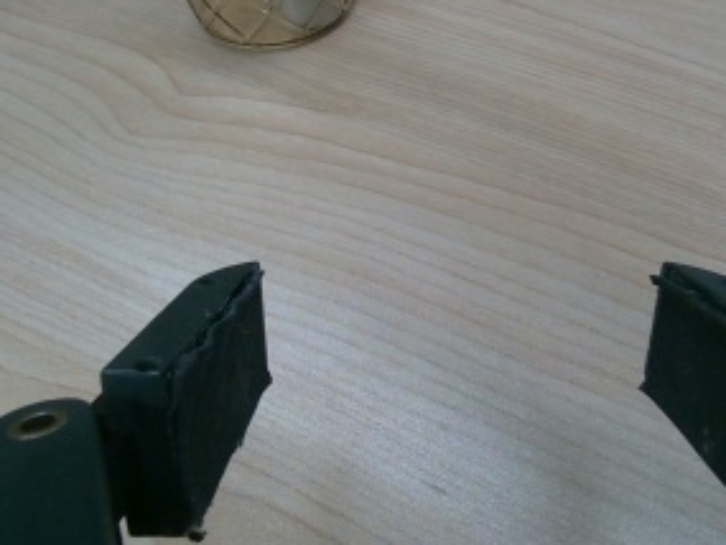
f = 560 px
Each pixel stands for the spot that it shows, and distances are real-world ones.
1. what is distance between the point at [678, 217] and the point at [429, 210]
Approx. 77 millimeters
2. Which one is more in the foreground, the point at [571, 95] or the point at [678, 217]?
The point at [678, 217]
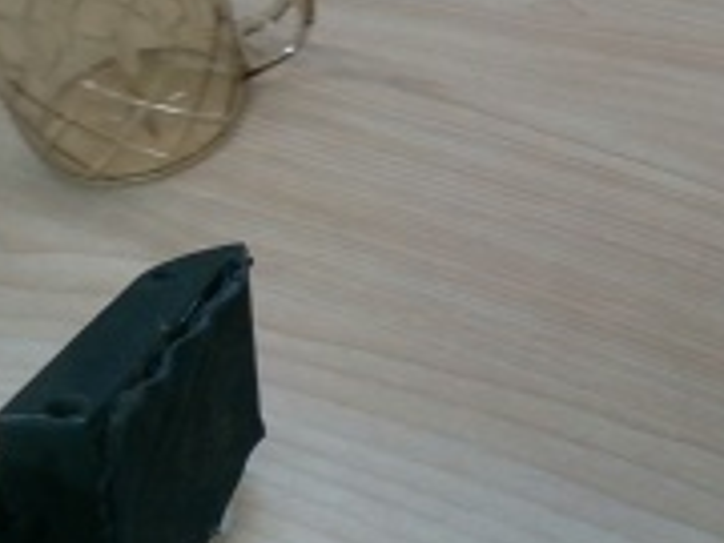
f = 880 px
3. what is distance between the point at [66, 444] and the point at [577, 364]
Approx. 163 millimeters
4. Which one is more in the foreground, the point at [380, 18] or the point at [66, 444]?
The point at [66, 444]
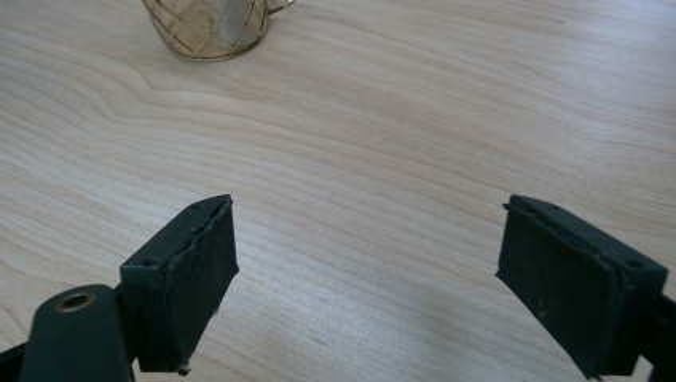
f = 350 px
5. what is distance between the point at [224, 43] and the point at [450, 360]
Approx. 203 millimeters
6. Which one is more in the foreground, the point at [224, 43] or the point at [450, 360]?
The point at [450, 360]
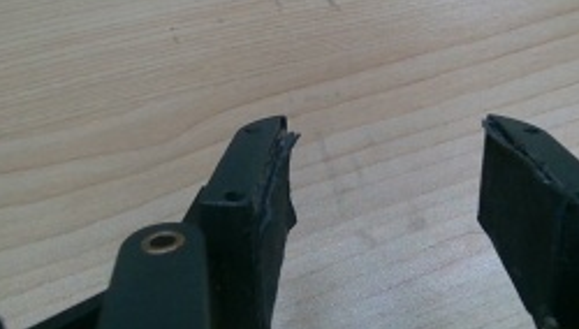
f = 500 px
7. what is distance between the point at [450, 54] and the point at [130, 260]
Approx. 149 millimeters
